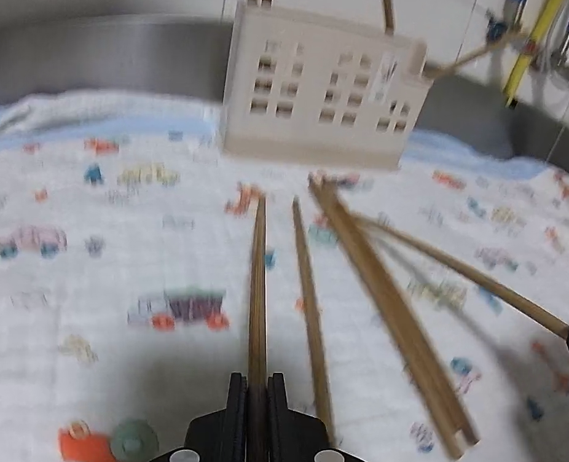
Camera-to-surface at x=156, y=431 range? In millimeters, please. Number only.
139

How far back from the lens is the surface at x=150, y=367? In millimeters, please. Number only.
164

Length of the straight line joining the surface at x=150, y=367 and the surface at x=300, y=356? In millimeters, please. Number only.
76

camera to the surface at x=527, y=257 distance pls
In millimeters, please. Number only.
332

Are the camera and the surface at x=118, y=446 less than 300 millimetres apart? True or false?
true

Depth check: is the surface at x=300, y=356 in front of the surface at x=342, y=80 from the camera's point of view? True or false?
true

